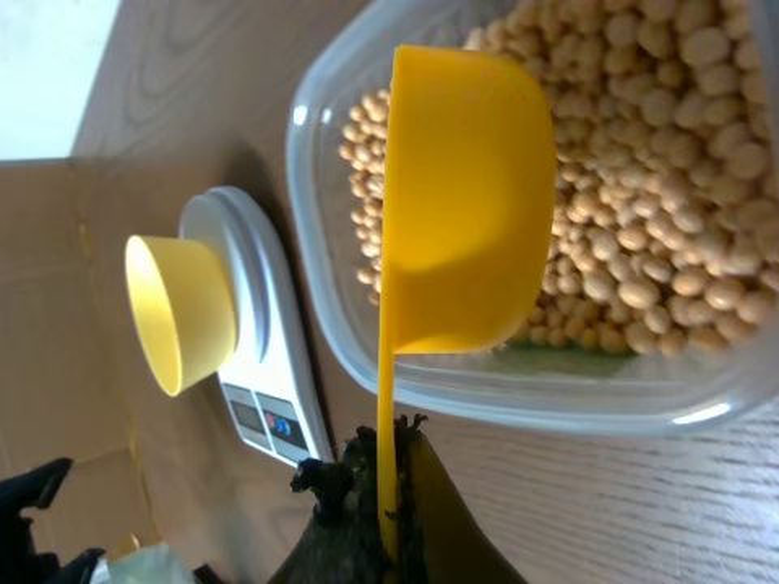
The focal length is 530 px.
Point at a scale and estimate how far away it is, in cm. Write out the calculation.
Position in the image: (266, 370)
Endpoints: (217, 187), (291, 464)
Apparent size = sqrt((291 - 217)^2 + (464 - 187)^2) = 287 px
True size: about 21.7 cm
Distance = focal length * true size / apparent size = 530 * 21.7 / 287 = 40.1 cm
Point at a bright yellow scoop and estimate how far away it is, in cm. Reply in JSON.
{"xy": [471, 153], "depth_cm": 10.0}
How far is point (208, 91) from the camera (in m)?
0.423
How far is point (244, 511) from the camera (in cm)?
57.7
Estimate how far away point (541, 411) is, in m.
0.126
